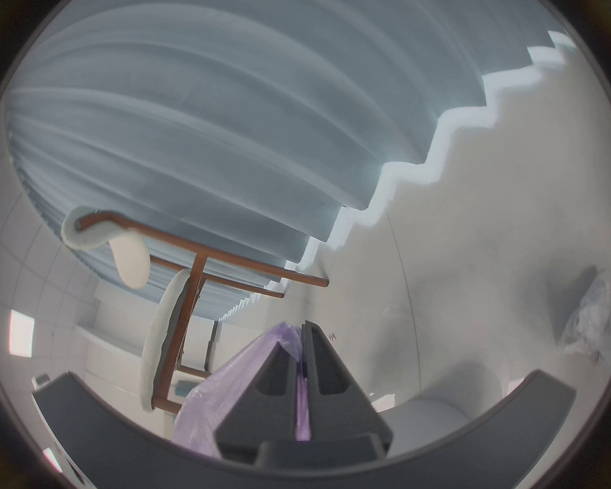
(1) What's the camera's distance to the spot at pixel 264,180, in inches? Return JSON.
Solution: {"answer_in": 18.1}
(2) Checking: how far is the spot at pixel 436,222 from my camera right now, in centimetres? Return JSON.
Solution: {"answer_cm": 29.5}
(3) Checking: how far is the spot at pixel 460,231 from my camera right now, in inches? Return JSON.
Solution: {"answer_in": 9.6}
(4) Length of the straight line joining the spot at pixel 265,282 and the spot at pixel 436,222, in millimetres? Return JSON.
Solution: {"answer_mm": 769}
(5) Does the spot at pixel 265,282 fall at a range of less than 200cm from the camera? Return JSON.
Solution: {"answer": true}
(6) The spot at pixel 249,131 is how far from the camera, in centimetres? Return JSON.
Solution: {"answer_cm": 30.1}
